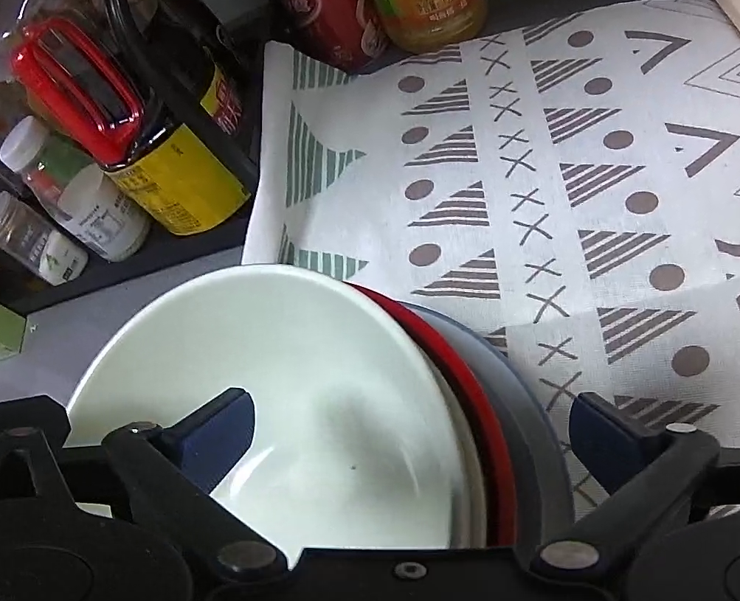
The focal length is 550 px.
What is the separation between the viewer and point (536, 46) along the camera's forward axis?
326 mm

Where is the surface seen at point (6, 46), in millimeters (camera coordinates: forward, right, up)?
(218, -193, 127)

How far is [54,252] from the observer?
39.1cm

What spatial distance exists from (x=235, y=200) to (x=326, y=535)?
21.4cm

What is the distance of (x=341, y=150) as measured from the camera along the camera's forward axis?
13.95 inches

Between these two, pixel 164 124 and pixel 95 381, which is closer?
pixel 95 381

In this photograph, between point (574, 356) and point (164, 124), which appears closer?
point (574, 356)

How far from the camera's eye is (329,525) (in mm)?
195

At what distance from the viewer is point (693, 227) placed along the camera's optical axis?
0.237m

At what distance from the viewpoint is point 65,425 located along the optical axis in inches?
5.99

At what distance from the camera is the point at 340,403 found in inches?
7.44

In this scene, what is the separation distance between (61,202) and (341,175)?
20.4 centimetres

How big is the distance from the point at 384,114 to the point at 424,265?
0.125 m

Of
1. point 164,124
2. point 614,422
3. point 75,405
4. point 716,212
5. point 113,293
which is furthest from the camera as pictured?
point 113,293

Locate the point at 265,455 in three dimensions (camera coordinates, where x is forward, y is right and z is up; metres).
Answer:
(0.206, -0.041, -0.060)

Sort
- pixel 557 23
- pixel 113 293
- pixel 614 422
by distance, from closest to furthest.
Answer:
pixel 614 422 < pixel 557 23 < pixel 113 293

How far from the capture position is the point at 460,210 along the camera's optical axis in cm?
29.7

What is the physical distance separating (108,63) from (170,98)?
0.053m

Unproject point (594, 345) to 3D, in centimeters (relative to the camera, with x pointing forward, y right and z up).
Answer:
(23.5, 10.1, -2.1)

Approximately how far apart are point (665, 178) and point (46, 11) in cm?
33.6

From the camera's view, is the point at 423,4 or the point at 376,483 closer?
the point at 376,483

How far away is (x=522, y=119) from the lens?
30.8 cm

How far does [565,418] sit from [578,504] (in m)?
0.039
